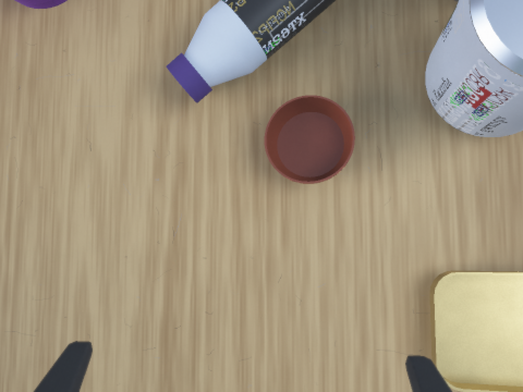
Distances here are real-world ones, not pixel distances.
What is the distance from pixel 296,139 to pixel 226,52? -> 0.07 m
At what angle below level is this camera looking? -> 81°
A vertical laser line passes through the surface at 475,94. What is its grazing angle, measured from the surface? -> 0°
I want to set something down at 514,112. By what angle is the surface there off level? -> 90°
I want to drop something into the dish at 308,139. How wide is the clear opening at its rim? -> 0.05 m
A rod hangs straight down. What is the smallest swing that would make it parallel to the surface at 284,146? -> 90°
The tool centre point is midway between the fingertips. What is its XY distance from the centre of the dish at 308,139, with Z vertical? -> 0.09 m
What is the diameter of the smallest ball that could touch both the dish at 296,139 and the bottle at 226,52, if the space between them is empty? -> 0.03 m
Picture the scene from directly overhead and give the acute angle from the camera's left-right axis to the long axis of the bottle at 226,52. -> 39°
